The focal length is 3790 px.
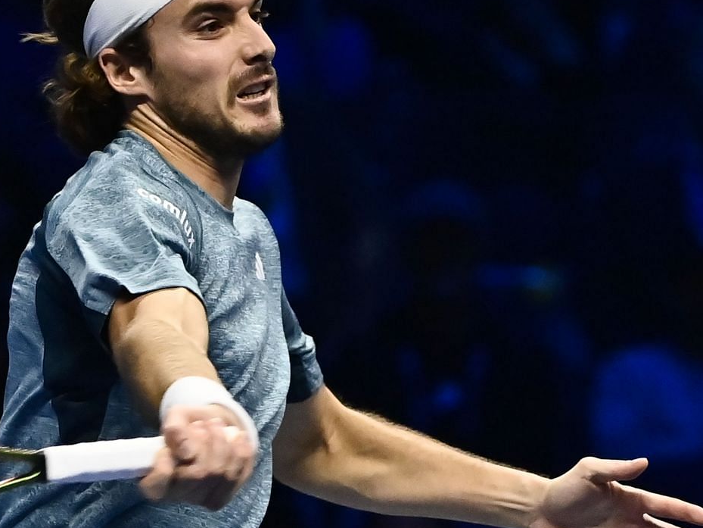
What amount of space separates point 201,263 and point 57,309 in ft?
0.67

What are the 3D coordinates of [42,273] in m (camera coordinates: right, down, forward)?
(-0.38, 0.01, 4.66)

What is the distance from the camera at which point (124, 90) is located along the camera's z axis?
5072mm

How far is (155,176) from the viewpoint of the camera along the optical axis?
480cm

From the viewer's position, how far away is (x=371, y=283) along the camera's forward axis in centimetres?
1110

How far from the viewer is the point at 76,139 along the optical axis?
5.29 metres

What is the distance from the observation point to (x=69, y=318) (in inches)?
180

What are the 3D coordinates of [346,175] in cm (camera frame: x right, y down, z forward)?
(-1, -26, 1135)

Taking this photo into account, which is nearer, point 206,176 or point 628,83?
point 206,176

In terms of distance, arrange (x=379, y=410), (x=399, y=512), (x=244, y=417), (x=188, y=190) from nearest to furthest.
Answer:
(x=244, y=417) < (x=188, y=190) < (x=399, y=512) < (x=379, y=410)

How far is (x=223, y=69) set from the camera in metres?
4.97

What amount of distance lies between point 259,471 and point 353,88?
680cm

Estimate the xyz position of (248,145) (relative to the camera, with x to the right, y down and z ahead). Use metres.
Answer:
(-0.13, -0.15, 4.93)

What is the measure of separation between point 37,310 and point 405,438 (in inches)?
44.5

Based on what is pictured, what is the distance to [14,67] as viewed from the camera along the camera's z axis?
11.7 meters

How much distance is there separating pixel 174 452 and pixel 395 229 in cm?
739

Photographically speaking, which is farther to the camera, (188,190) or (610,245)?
(610,245)

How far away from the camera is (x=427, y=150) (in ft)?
37.6

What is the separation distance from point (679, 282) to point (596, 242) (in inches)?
12.2

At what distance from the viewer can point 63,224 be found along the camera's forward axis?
4.58 meters

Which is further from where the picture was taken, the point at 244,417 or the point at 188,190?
the point at 188,190

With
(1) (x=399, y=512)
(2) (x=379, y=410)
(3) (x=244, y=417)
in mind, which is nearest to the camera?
(3) (x=244, y=417)

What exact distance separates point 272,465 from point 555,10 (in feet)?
20.5
